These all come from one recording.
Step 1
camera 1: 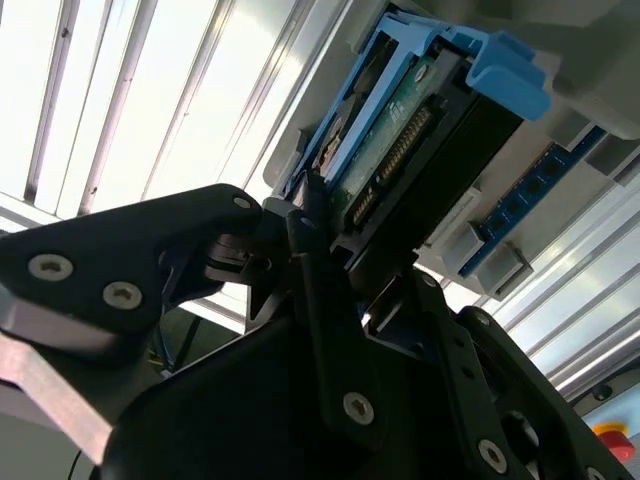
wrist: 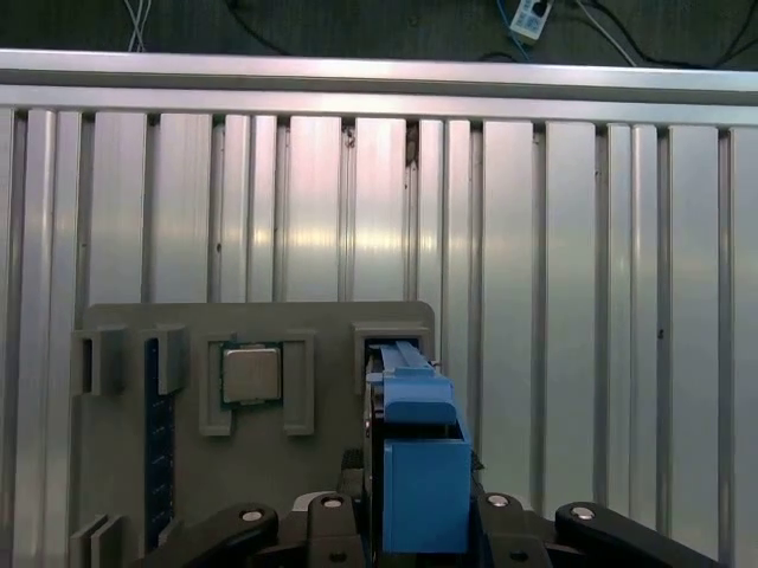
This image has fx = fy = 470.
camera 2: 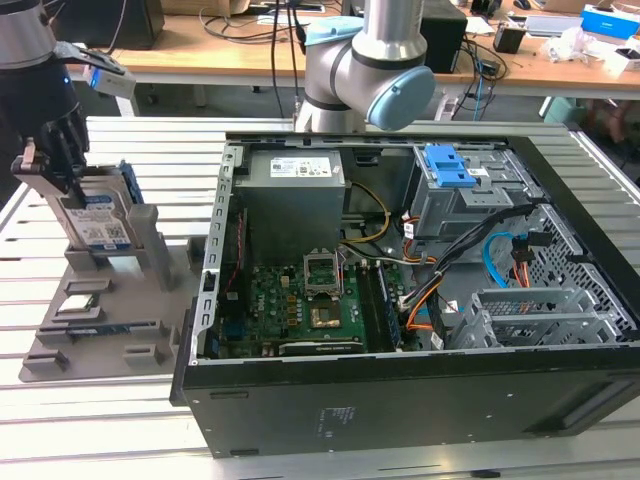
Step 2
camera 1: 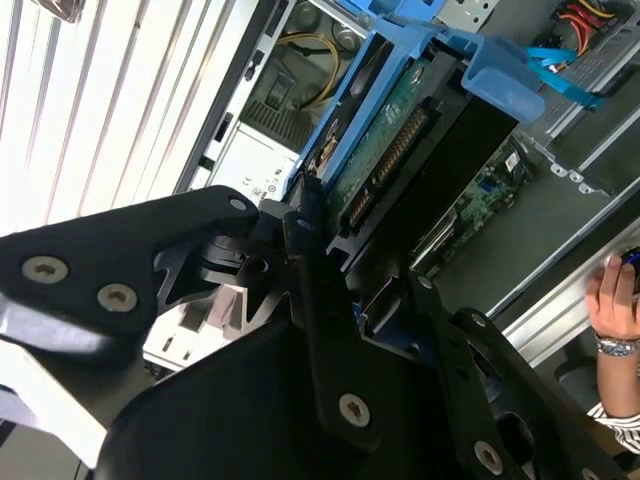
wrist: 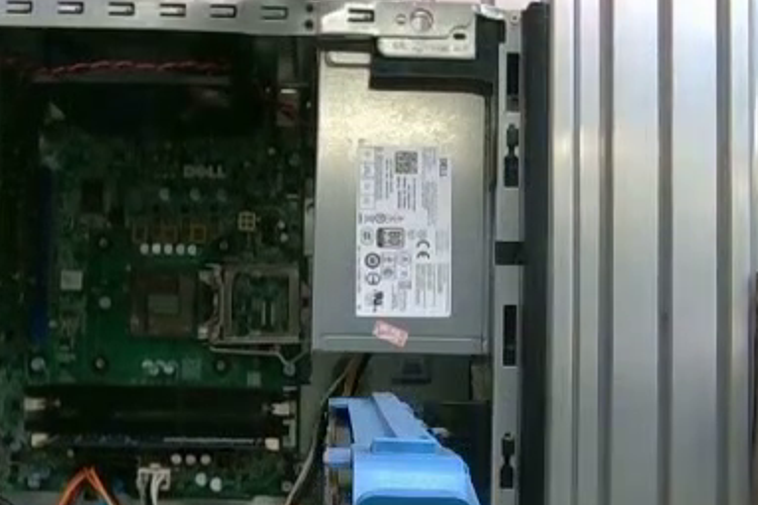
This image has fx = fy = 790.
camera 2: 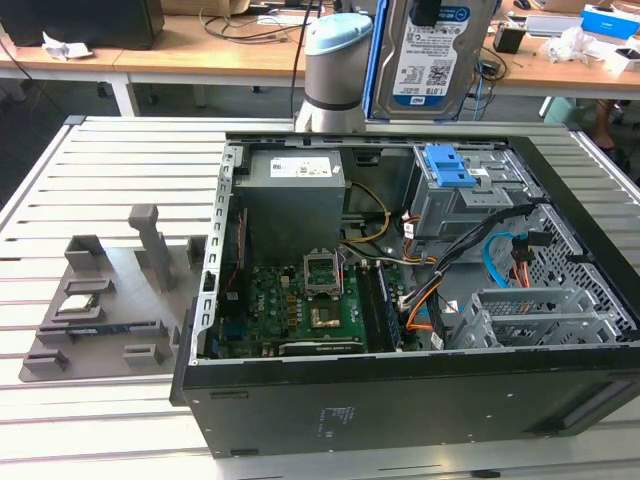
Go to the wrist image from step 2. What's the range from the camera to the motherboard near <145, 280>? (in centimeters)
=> 48.9 centimeters
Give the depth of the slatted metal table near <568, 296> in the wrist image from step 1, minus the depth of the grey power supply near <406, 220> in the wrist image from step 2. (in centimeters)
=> -6.1 centimeters
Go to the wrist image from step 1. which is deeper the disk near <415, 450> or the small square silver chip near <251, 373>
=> the small square silver chip
